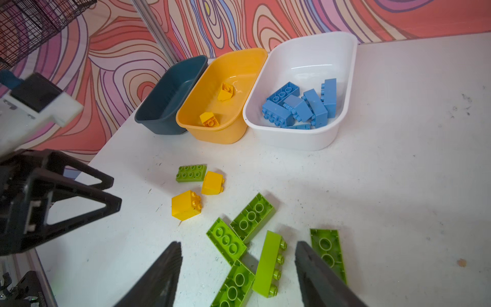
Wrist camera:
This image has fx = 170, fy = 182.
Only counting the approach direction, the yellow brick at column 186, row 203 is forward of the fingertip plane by 164 mm.
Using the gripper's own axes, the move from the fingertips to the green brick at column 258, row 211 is 35 mm right, 97 mm down and 125 mm forward.
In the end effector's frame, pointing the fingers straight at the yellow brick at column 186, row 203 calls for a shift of 80 mm left and 115 mm down.
